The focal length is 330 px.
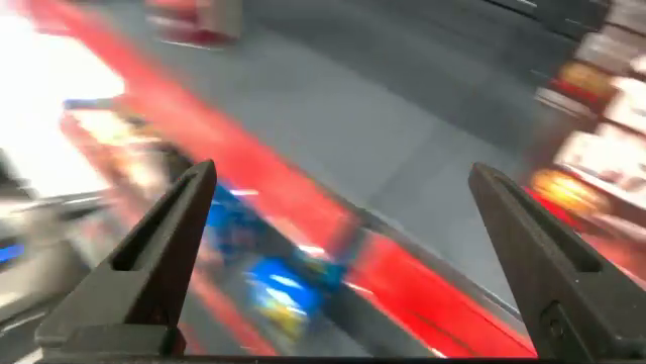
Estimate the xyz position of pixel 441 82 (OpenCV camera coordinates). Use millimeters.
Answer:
(120, -100, 329)

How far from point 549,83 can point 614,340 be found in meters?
0.370

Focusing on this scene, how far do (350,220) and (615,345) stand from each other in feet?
0.525

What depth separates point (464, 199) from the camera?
23.0 centimetres

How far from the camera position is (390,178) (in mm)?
234

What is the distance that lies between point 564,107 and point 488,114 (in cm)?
9.9

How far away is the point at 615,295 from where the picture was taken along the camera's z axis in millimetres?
69

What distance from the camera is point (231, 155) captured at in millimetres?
262

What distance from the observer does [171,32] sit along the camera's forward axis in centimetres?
33.1

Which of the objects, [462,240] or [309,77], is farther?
[309,77]

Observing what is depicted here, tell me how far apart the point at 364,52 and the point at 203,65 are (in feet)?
0.534

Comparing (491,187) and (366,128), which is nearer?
(491,187)

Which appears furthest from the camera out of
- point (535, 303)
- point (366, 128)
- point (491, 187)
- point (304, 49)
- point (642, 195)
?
point (304, 49)

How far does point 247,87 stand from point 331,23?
153 millimetres

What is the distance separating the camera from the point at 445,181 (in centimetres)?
23.9

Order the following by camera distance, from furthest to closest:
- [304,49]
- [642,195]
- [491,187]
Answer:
1. [304,49]
2. [642,195]
3. [491,187]

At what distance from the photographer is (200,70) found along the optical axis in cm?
29.3

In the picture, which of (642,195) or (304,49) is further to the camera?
(304,49)

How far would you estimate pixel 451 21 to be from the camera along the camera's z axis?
0.403 meters

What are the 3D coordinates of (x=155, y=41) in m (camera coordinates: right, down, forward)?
(-0.161, -0.136, 0.317)

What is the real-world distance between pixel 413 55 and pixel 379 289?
0.260m

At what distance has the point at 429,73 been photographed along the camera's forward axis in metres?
0.337

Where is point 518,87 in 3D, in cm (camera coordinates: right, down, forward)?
(20.6, -9.9, 34.3)
